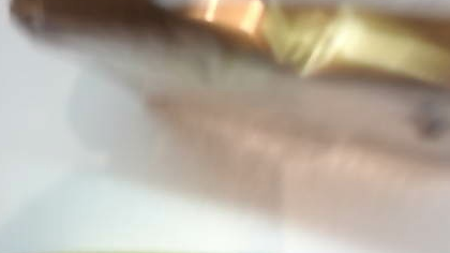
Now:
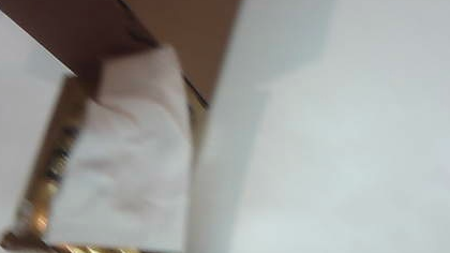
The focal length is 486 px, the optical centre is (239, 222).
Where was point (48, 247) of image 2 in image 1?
[173, 24]
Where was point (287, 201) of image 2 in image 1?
out of view
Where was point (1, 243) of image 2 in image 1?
[19, 22]
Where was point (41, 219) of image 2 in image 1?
out of view
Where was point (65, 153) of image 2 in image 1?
out of view
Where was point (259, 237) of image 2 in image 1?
out of view
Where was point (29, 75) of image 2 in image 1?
out of view
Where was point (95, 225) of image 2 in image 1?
out of view
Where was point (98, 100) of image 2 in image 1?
out of view
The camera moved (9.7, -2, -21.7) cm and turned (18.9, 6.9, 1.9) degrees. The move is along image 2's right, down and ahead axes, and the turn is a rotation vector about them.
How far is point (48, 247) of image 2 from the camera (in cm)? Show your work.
Same point in image 1: (173, 24)
Lens distortion: small
Corrected for the turn = (173, 24) rotated by (-18.9, -6.9, -1.9) degrees = (115, 195)
Disparity in x = 115 - 48 = 67 px
Pixels from centre = 115 - 239 = -124 px
Depth = (focal length · move right - pixels from centre · move ahead) / disparity = (486 · 9.7 - (-124) · (-21.7)) / 67 = (4714.2 - 2690.8) / 67 = 2023.4 / 67 = 30.2 cm
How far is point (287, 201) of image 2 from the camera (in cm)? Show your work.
Same point in image 1: out of view, so can't triangulate
Estimated depth ≈ 32.2 cm
